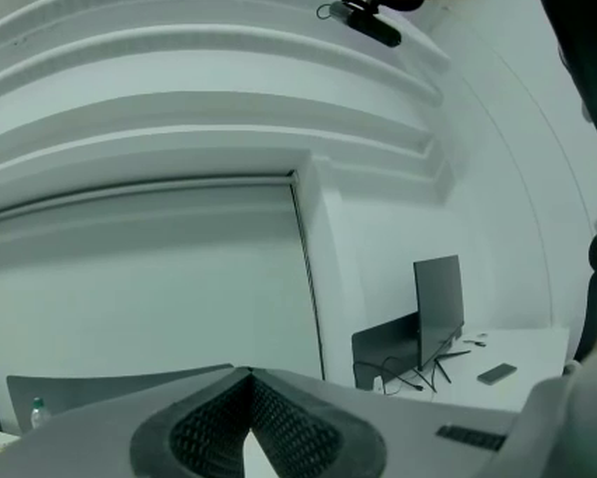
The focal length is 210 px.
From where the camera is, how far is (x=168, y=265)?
0.762m

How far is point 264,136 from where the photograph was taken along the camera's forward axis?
894 mm

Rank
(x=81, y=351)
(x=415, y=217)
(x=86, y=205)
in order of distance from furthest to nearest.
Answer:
1. (x=415, y=217)
2. (x=86, y=205)
3. (x=81, y=351)

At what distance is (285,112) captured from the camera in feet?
3.170

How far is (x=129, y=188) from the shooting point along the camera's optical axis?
0.753 metres

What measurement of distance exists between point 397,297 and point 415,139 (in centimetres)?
108.1

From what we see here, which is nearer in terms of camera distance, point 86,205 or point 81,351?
point 81,351

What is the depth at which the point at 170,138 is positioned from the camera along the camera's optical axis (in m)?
0.716

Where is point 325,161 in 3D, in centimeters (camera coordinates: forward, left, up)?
(99.7, -13.4, 36.1)

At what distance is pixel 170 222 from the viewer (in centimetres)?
81.7

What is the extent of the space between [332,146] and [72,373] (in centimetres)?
160.3

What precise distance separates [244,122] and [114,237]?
2.569 ft

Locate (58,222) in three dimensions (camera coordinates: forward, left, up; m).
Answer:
(0.586, 1.071, 0.122)

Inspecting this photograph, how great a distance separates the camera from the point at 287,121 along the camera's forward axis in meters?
0.995

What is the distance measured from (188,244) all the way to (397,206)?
1072 mm

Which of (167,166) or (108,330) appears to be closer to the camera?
(108,330)

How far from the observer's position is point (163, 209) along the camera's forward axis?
81.9 centimetres

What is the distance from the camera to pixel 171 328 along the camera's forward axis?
692 mm

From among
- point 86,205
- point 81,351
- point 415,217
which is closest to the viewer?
point 81,351

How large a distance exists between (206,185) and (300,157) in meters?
0.467

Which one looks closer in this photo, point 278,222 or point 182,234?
point 182,234

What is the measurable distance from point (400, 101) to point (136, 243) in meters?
1.785

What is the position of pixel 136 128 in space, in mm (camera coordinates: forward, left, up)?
(691, 653, 502)
